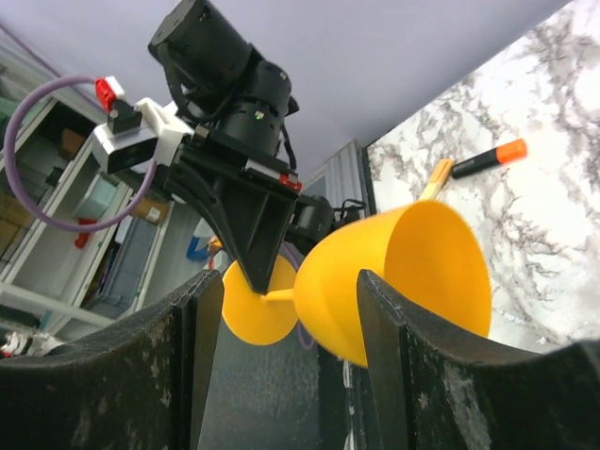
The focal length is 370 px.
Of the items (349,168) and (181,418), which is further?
(349,168)

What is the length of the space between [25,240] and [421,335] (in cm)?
235.6

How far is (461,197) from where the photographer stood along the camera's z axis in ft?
1.79

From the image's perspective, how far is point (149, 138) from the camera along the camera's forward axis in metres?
0.28

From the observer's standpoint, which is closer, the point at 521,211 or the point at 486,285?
the point at 486,285

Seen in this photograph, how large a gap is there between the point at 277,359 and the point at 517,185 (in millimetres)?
488

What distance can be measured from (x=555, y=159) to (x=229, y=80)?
0.41m

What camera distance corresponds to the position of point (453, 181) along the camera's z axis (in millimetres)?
573

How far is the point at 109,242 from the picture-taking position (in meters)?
2.21

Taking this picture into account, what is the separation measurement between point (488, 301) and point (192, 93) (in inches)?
11.58

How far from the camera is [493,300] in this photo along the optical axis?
43.9 centimetres

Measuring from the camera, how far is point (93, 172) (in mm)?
2524

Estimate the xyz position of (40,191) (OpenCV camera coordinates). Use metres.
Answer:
(-1.583, -0.201, 2.240)

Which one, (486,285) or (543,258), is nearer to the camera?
(486,285)

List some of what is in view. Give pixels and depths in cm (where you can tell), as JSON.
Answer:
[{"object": "orange marker", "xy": [489, 158], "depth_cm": 52.4}, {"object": "bowl", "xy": [404, 268]}]

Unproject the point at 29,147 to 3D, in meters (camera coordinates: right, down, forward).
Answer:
(-1.700, -0.486, 2.313)

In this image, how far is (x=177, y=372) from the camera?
3.68 inches

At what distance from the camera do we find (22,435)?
4.8cm
